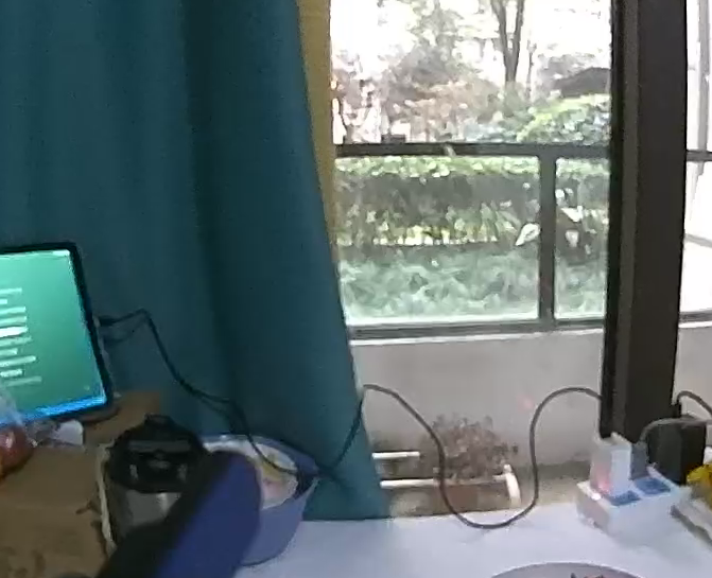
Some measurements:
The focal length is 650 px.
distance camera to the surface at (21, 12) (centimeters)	53.5
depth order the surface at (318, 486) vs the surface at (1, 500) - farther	surface at (318, 486)
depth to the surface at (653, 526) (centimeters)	58.2
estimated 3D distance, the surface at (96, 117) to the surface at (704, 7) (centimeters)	72.6
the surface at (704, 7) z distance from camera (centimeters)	68.7
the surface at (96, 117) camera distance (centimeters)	59.1
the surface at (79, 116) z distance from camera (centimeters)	58.7
